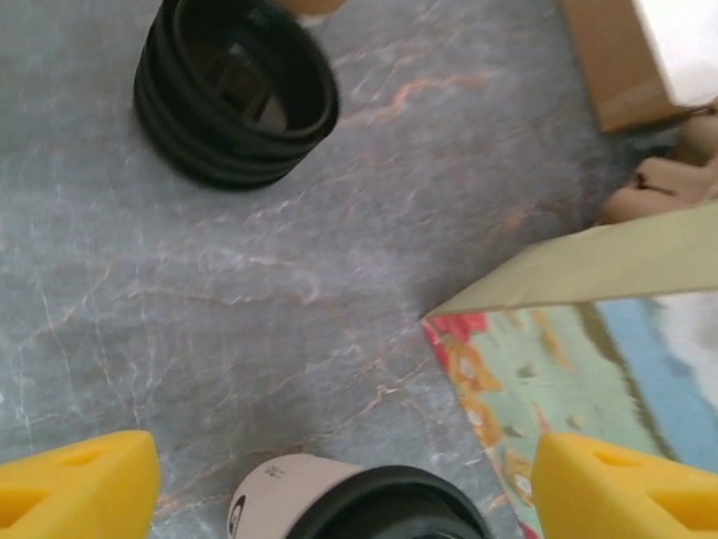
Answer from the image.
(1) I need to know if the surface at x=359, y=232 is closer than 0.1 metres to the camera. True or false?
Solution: False
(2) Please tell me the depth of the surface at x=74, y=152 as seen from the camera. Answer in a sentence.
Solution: In camera coordinates, the surface at x=74, y=152 has a depth of 244 millimetres.
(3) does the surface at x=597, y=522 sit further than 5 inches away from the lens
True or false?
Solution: False
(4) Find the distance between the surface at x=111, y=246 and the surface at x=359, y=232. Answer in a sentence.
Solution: In the real scene, the surface at x=111, y=246 and the surface at x=359, y=232 are separated by 134 millimetres, point to point.
